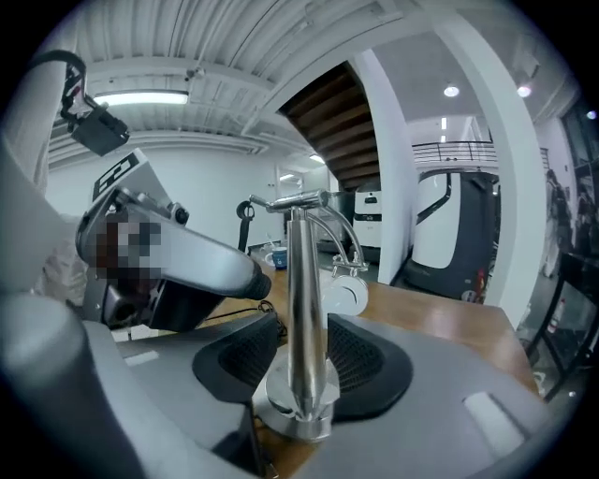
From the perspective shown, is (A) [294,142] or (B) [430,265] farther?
(A) [294,142]

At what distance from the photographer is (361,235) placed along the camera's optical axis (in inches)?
70.61

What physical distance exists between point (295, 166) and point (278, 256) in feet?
12.13

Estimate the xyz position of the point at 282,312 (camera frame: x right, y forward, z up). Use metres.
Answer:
(-0.043, 0.323, -0.177)

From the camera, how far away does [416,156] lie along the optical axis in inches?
160.65

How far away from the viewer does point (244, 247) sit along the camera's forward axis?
1.21m

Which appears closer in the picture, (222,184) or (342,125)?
(342,125)

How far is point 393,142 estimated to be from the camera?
963 millimetres

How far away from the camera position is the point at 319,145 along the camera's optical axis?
2.17 metres

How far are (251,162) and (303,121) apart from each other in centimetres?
157.6

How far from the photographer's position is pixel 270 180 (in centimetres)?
323.1

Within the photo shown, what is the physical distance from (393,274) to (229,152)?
344.3 cm

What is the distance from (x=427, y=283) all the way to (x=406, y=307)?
1.01 meters

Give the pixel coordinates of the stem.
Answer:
(301, 299)

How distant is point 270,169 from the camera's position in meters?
3.19

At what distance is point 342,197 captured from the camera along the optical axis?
7.196 feet

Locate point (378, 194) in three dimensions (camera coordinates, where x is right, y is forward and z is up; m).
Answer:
(0.943, 1.526, 0.560)

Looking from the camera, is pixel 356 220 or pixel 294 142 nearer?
pixel 356 220
